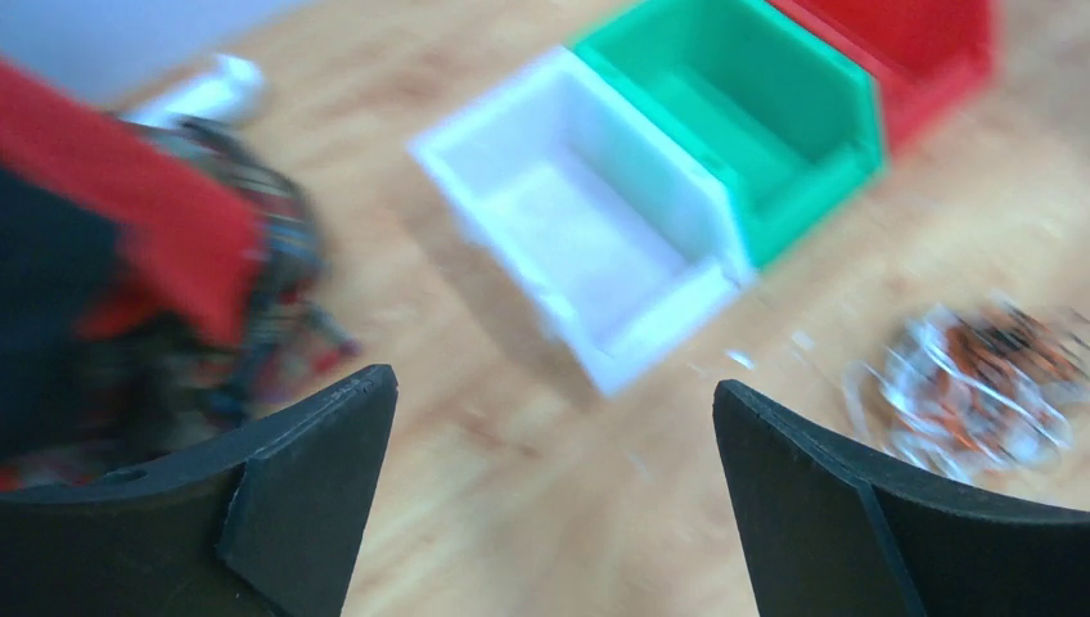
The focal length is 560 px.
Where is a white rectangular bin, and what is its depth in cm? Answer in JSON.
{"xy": [580, 196], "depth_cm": 39.7}
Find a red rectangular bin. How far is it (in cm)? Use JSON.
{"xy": [920, 41], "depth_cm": 39.8}
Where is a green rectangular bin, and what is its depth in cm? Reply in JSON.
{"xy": [755, 95], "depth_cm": 39.8}
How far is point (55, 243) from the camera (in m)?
0.143
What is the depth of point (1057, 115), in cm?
40.2
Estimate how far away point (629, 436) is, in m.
0.334
